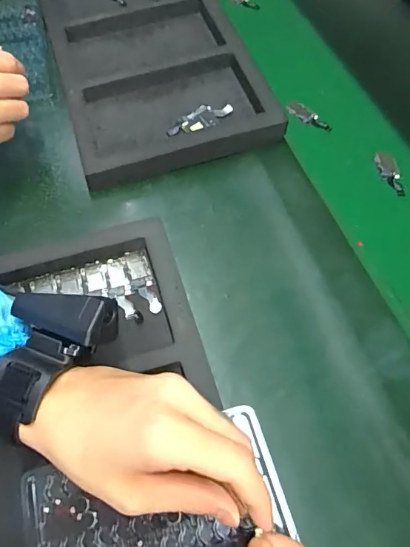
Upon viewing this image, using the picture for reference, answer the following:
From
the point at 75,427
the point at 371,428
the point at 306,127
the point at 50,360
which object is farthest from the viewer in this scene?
the point at 306,127

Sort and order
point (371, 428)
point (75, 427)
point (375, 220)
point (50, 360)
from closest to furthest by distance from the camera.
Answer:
point (75, 427) < point (50, 360) < point (371, 428) < point (375, 220)

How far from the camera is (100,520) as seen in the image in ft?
0.940

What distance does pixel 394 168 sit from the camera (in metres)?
0.476

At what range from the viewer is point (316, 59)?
56.5cm

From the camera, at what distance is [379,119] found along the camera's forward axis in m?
0.515

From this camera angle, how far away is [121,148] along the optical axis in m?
0.437

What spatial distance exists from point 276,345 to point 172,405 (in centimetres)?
16.8

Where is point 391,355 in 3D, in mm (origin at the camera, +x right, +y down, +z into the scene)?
(153, 67, 372)

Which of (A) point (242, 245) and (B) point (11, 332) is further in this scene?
(A) point (242, 245)

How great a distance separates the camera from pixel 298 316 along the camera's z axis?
0.386m

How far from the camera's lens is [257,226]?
0.425 meters

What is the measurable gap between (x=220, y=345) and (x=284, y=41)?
1.489 ft

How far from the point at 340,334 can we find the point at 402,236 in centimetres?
13.1

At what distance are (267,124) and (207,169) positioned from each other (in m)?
0.079

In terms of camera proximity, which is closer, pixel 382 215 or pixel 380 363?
pixel 380 363

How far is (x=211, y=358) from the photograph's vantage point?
37.1 cm

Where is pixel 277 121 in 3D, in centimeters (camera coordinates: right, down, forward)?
(7.5, -16.3, 44.7)

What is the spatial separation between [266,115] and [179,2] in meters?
0.235

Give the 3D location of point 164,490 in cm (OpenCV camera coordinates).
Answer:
(-2.3, 11.7, 23.7)

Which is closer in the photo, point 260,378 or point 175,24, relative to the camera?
point 260,378

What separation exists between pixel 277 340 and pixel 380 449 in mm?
109

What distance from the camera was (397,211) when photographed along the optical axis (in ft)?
1.477
